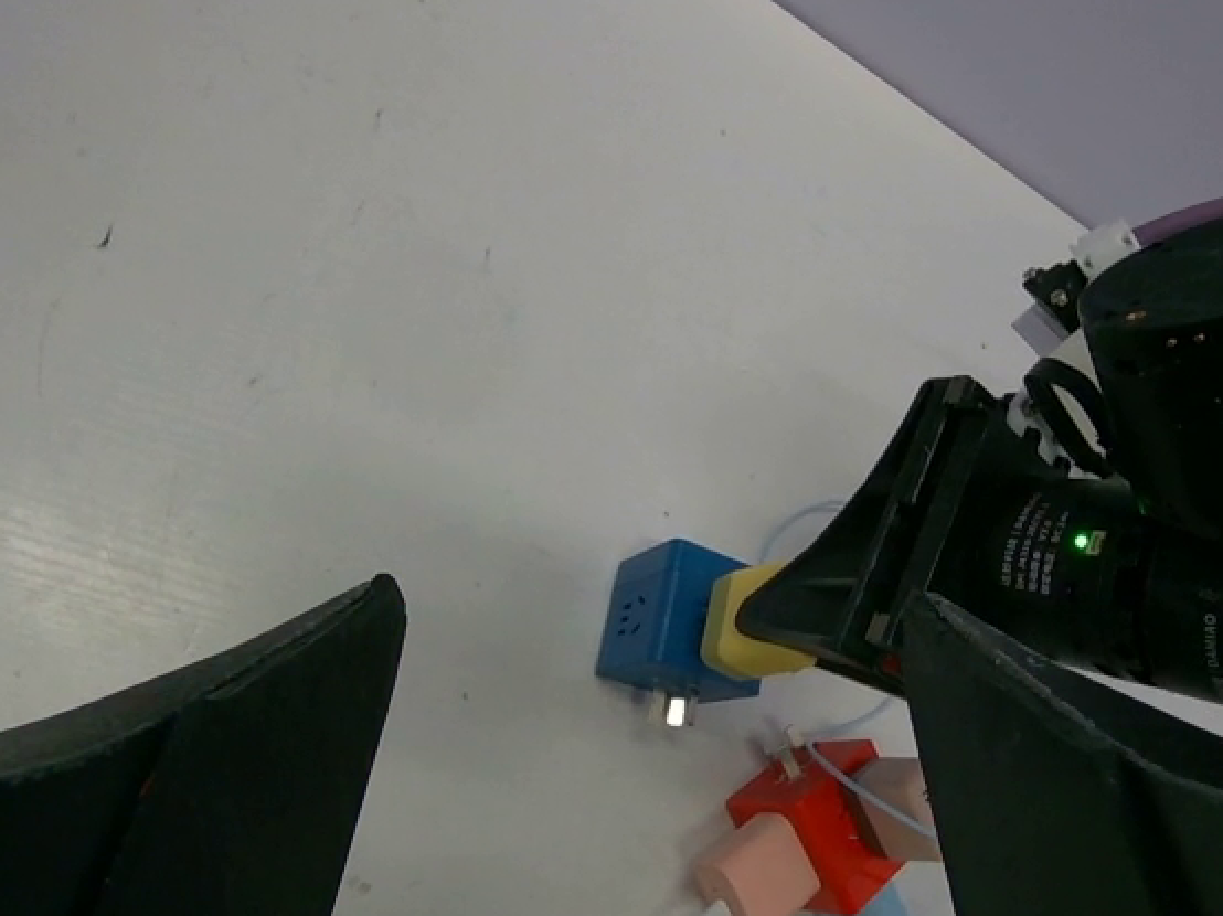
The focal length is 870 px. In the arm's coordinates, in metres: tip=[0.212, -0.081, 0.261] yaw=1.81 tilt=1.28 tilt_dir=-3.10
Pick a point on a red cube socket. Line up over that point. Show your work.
Red cube socket: at (853, 872)
Going straight down, the gripper lands at: (331, 717)
Gap right in the image ≈ 0.222 m
Gap up in the image ≈ -0.059 m
Image right, in the arm's axes = (cos(yaw), sin(yaw)) = (cos(1.81), sin(1.81)) = (-0.237, 0.972)
Image up, in the arm's axes = (-sin(yaw), cos(yaw)) = (-0.972, -0.237)
Move = gap right · image right + gap up · image up = 0.222 · (-0.237, 0.972) + (-0.059) · (-0.972, -0.237) = (0.005, 0.230) m
New position = tip + move = (0.212, -0.081) + (0.005, 0.230) = (0.217, 0.149) m
Length of the move = √(0.005² + 0.230²) = 0.230 m
Lined up before the move (within 0.02 m)? 0.230 ≥ 0.02, so no
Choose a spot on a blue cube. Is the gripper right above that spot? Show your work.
Blue cube: at (656, 619)
Going straight down, the gripper lands at: (331, 717)
Gap right in the image ≈ 0.117 m
Gap up in the image ≈ 0.047 m
Image right, in the arm's axes = (cos(yaw), sin(yaw)) = (cos(1.81), sin(1.81)) = (-0.237, 0.972)
Image up, in the arm's axes = (-sin(yaw), cos(yaw)) = (-0.972, -0.237)
Move = gap right · image right + gap up · image up = 0.117 · (-0.237, 0.972) + 0.047 · (-0.972, -0.237) = (-0.073, 0.103) m
New position = tip + move = (0.212, -0.081) + (-0.073, 0.103) = (0.139, 0.022) m
Length of the move = √((-0.073)² + 0.103²) = 0.126 m
Lined up (within 0.02 m)? 0.126 ≥ 0.02, so no
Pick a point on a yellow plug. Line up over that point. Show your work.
Yellow plug: at (736, 654)
Going straight down, the gripper lands at: (331, 717)
Gap right in the image ≈ 0.130 m
Gap up in the image ≈ 0.026 m
Image right, in the arm's axes = (cos(yaw), sin(yaw)) = (cos(1.81), sin(1.81)) = (-0.237, 0.972)
Image up, in the arm's axes = (-sin(yaw), cos(yaw)) = (-0.972, -0.237)
Move = gap right · image right + gap up · image up = 0.130 · (-0.237, 0.972) + 0.026 · (-0.972, -0.237) = (-0.056, 0.120) m
New position = tip + move = (0.212, -0.081) + (-0.056, 0.120) = (0.156, 0.039) m
Length of the move = √((-0.056)² + 0.120²) = 0.132 m
Lined up before the move (within 0.02 m)? 0.132 ≥ 0.02, so no
